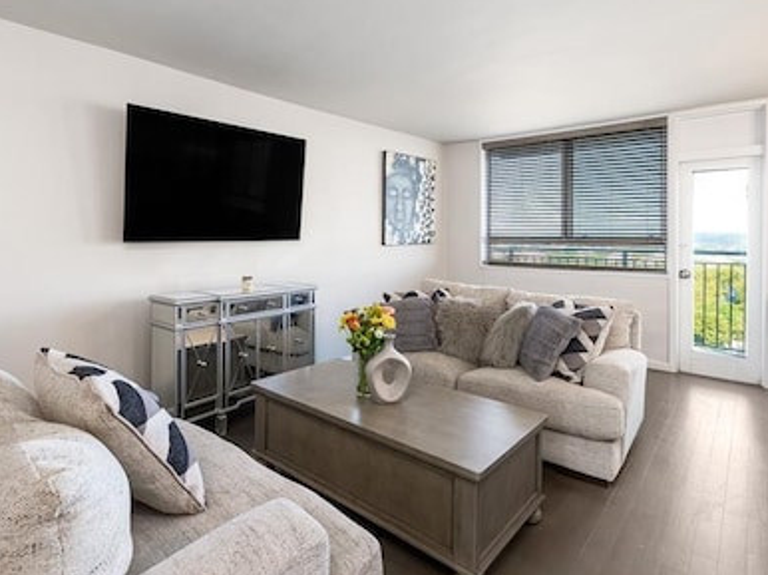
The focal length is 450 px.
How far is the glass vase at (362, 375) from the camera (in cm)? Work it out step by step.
Endpoints: (360, 353), (364, 398)
True size: about 22.7 cm
Apparent size = sqrt((364 - 360)^2 + (398 - 353)^2) = 45 px
Depth = focal length * true size / apparent size = 450 * 22.7 / 45 = 227.0 cm
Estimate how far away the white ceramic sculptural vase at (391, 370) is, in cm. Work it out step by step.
Endpoints: (388, 337), (388, 403)
True size: about 32.4 cm
Apparent size = 403 - 337 = 66 px
Depth = focal length * true size / apparent size = 450 * 32.4 / 66 = 220.9 cm
